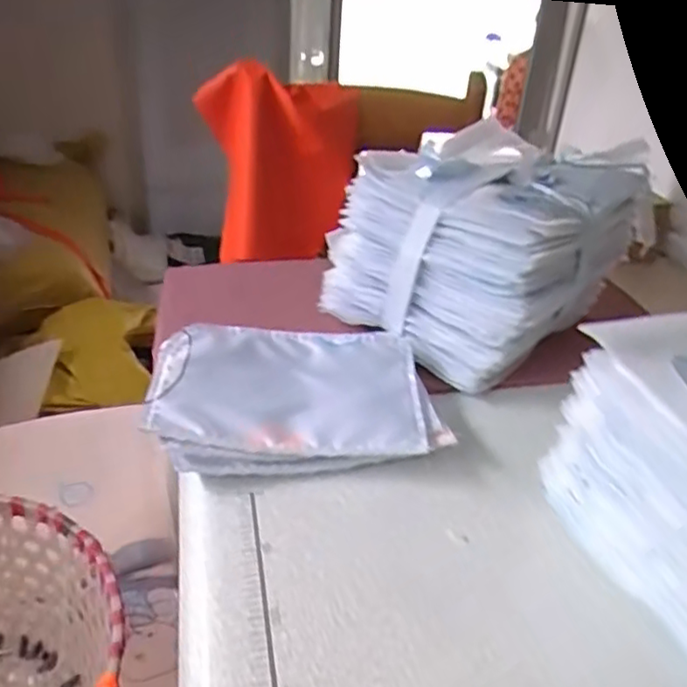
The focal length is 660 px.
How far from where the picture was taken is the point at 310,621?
1.294 feet

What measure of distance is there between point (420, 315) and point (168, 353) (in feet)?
0.718

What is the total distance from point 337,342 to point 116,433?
0.707m

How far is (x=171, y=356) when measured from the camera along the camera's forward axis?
1.765ft

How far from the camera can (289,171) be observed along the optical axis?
1032mm

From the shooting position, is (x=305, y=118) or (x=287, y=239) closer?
(x=305, y=118)

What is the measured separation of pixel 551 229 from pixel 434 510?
0.229 metres

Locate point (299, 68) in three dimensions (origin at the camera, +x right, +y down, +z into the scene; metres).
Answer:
(-0.178, -1.107, 2.668)

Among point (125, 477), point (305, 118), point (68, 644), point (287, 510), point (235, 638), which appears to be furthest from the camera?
point (125, 477)

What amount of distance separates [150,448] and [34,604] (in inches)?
14.09

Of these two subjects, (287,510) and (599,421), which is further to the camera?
(287,510)

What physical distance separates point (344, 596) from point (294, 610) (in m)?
0.033

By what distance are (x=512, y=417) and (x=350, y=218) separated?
0.232 meters

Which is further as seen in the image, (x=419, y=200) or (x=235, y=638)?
(x=419, y=200)

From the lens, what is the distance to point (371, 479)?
479 mm

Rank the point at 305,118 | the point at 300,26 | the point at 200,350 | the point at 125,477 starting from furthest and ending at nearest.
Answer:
the point at 300,26 > the point at 125,477 > the point at 305,118 > the point at 200,350

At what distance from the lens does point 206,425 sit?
48.9 centimetres

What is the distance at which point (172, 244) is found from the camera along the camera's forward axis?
226.6 centimetres

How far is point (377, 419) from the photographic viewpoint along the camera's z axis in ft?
1.652

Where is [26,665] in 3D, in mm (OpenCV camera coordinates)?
(-390, 396, 815)

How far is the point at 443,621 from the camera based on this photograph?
393 mm

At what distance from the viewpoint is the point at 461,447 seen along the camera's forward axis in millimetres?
500

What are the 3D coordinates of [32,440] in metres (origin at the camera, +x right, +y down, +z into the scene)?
(-0.536, 0.168, 1.143)
